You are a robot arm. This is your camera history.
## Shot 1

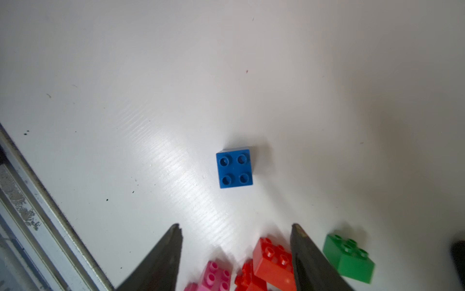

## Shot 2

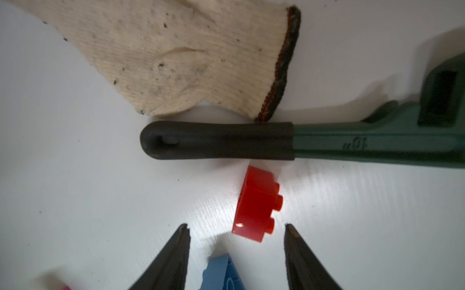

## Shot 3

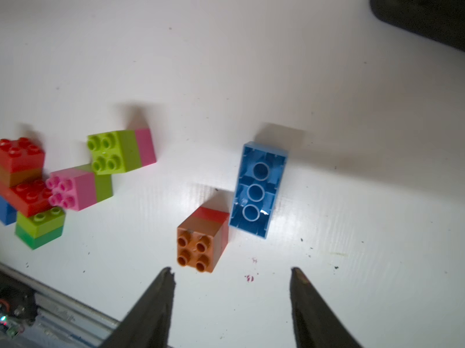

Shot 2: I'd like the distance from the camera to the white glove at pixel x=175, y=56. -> 10.2 centimetres
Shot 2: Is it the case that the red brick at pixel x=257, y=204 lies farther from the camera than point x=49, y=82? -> No
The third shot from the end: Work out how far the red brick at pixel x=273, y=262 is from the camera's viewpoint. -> 16.3 centimetres
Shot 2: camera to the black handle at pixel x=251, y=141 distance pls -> 10.2 centimetres
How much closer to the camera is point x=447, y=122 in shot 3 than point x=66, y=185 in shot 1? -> 7.2 centimetres
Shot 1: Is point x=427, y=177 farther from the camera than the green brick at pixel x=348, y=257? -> Yes
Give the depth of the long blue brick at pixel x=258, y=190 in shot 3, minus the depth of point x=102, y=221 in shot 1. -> -5.5 centimetres
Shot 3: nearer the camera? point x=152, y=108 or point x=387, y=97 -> Point x=387, y=97
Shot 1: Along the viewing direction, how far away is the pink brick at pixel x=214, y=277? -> 17.2 centimetres
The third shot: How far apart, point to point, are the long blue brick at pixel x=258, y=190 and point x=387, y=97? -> 10.2 centimetres
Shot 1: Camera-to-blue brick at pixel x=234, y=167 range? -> 15.2 centimetres
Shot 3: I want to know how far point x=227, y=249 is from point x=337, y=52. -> 17.3 centimetres
